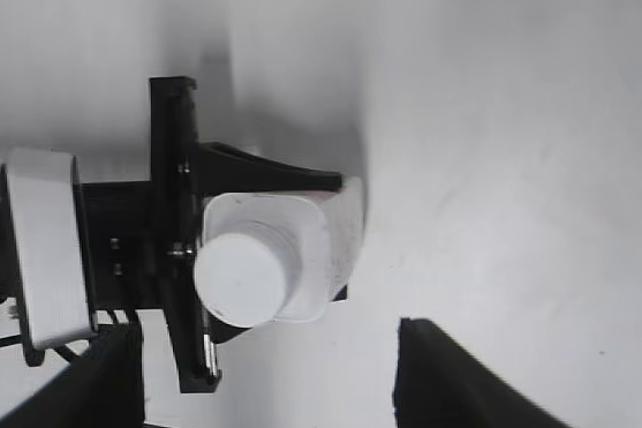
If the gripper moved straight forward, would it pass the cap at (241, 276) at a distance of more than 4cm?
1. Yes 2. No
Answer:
2. No
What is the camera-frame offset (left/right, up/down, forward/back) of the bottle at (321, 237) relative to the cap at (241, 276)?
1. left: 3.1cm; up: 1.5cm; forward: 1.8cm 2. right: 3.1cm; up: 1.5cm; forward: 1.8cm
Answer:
2. right: 3.1cm; up: 1.5cm; forward: 1.8cm
